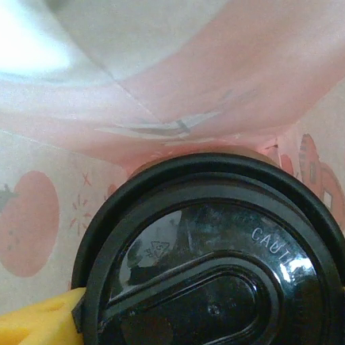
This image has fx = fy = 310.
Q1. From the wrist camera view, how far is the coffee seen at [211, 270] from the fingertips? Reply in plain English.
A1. Right now, the coffee seen at [211, 270] is 0.014 m from the gripper tips.

